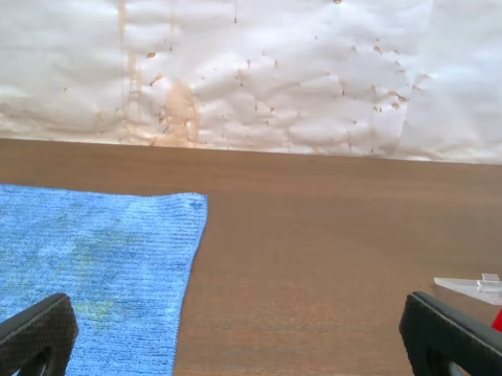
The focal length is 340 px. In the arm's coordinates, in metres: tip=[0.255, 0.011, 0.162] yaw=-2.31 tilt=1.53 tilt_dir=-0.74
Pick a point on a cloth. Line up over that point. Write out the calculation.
Cloth: at (101, 247)
Spot straight below the gripper: below the image
Gap right in the image ≈ -0.148 m
Gap up in the image ≈ 0.217 m
Image right, in the arm's axes = (cos(yaw), sin(yaw)) = (cos(-2.31), sin(-2.31)) = (-0.674, -0.739)
Image up, in the arm's axes = (-sin(yaw), cos(yaw)) = (0.739, -0.674)
Move = gap right · image right + gap up · image up = -0.148 · (-0.674, -0.739) + 0.217 · (0.739, -0.674) = (0.260, -0.037) m
Target = tip + move = (0.255, 0.011) + (0.260, -0.037) = (0.515, -0.026) m
Distance to move = √(0.260² + (-0.037)²) = 0.263 m
Lined up before moving (within 0.02 m)? 0.263 ≥ 0.02, so no
